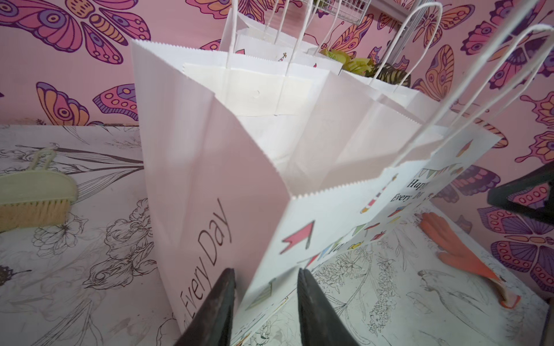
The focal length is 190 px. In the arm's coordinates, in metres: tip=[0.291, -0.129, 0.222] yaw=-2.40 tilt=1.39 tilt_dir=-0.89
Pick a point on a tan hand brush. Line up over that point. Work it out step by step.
Tan hand brush: pixel (37, 192)
Where the gripper would land: (268, 279)
Gap right in the picture: about -0.304 m
Gap up in the picture: about 0.167 m
Picture right, in the arm's axes = (cos(yaw), sin(yaw)) = (cos(-2.40), sin(-2.40)) = (-0.737, -0.675)
Picture up, in the arm's axes = (-sin(yaw), cos(yaw)) = (0.675, -0.737)
Move = gap right * picture right + gap up * picture up = -0.304 * (-0.737, -0.675) + 0.167 * (0.675, -0.737) = (0.337, 0.082) m
New position = tip + move = (0.291, -0.129) + (0.337, 0.082) = (0.628, -0.047) m
Distance to move = sqrt(0.337^2 + 0.082^2) = 0.347 m
Lined up to begin with (within 0.02 m)? 0.347 >= 0.02, so no
